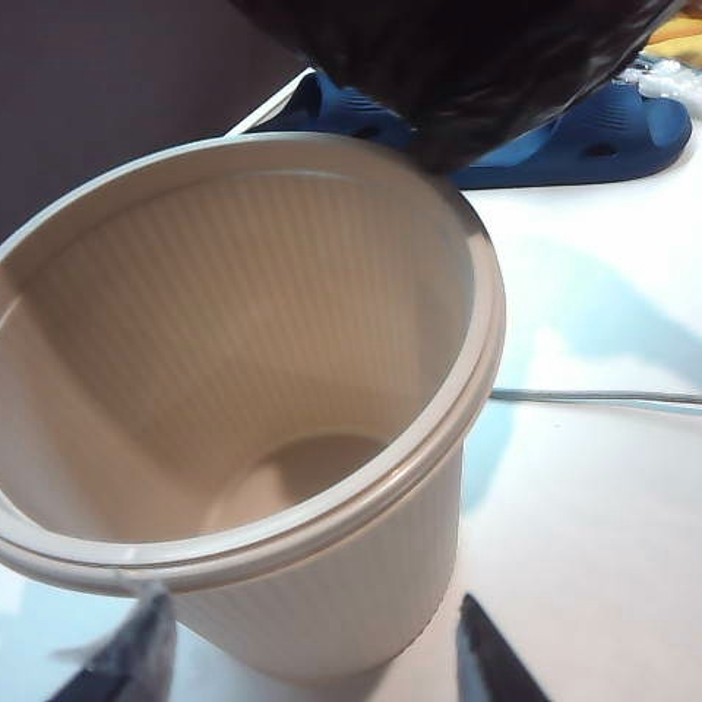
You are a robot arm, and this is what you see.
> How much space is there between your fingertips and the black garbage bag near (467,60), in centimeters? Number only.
23.5
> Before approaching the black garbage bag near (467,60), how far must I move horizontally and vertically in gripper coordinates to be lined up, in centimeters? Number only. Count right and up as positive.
(4.3, 5.2)
